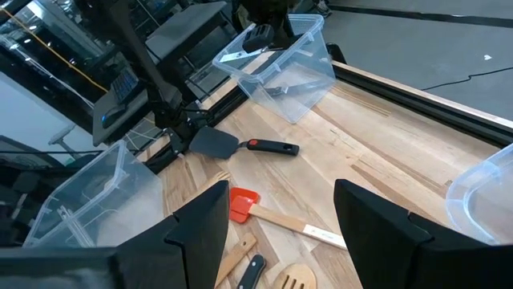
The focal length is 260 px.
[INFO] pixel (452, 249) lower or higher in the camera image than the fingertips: lower
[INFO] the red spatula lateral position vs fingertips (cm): left 4
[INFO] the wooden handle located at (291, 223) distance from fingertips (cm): 32
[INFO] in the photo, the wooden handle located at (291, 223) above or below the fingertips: below
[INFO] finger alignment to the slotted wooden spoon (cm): right 4, down 24
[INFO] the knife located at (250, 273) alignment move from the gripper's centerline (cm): left 3, down 26
